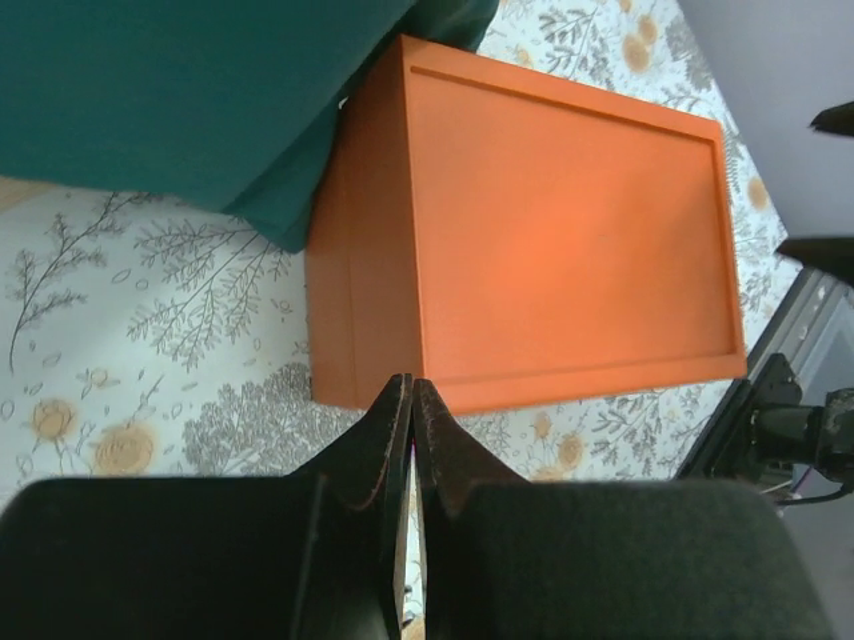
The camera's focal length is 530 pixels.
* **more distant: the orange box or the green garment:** The orange box
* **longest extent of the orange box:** 258 millimeters
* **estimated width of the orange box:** 158 millimeters
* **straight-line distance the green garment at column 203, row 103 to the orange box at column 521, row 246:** 144 millimeters
